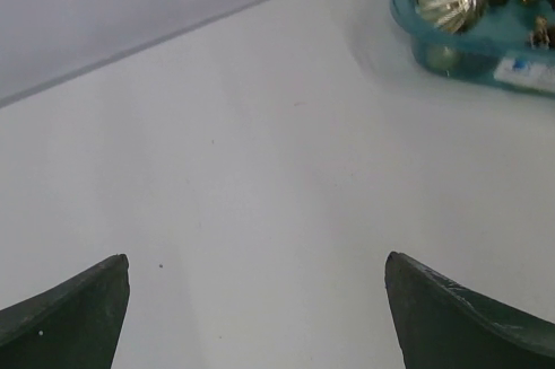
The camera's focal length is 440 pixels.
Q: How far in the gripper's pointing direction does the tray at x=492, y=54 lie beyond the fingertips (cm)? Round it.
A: 31 cm
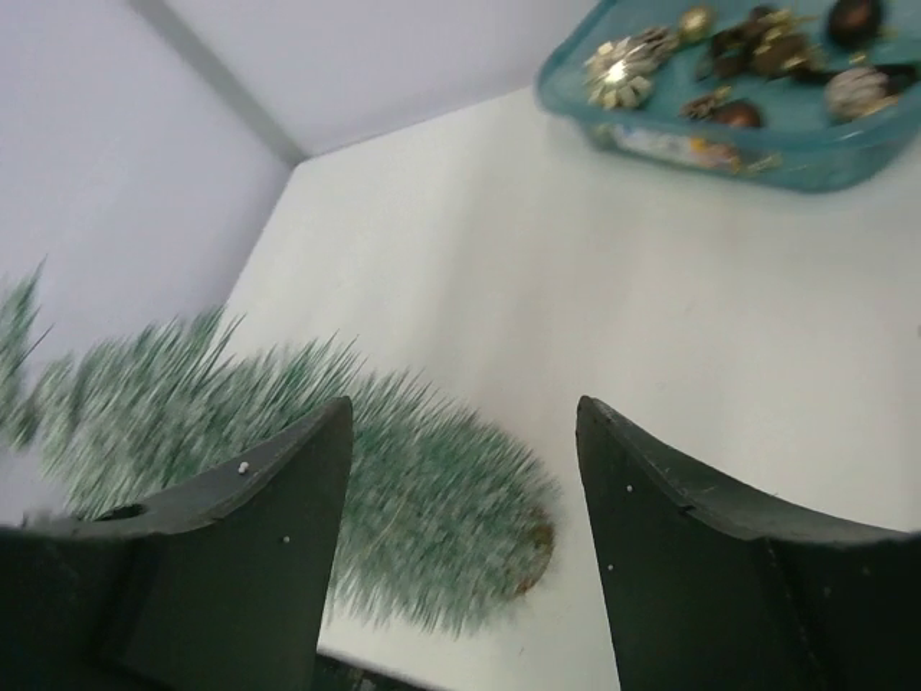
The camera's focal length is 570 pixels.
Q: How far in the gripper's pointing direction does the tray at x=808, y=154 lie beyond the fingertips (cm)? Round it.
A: 28 cm
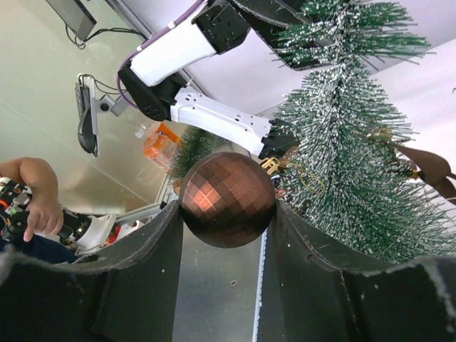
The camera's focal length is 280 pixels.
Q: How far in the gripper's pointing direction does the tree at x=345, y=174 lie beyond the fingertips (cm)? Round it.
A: 4 cm
